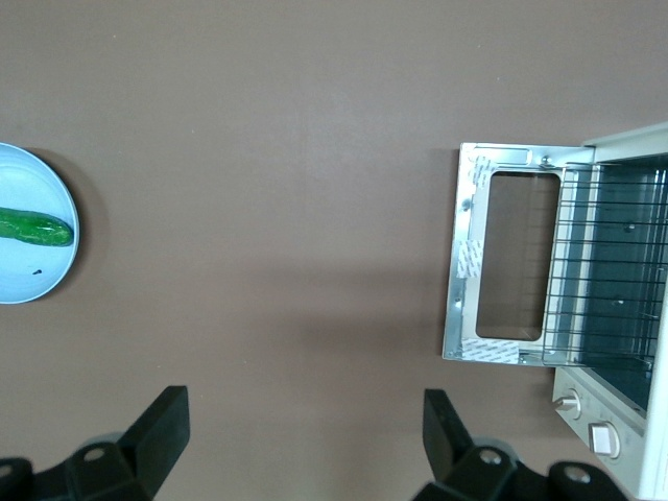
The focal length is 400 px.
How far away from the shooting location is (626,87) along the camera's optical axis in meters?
0.519

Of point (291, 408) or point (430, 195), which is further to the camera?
point (291, 408)

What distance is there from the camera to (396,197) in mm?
549

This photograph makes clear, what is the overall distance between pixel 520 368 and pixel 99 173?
2.152ft

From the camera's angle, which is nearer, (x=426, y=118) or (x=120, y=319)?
(x=426, y=118)

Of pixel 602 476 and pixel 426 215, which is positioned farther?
pixel 426 215

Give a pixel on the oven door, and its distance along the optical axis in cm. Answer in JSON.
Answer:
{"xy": [464, 261], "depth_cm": 52.3}

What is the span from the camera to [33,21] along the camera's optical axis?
0.534 meters

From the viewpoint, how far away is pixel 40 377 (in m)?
0.602

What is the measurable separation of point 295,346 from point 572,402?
1.163 feet

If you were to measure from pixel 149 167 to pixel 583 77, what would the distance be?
23.32 inches

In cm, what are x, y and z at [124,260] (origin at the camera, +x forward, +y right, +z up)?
(57.2, -30.6, -1.3)

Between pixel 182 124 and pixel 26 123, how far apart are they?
21.9cm

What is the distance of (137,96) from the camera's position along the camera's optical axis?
541mm

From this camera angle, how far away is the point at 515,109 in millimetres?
529

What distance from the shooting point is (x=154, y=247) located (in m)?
0.568

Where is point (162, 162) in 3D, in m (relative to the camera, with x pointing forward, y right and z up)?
(0.552, -0.243, 0.123)

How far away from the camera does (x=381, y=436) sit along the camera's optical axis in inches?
23.31
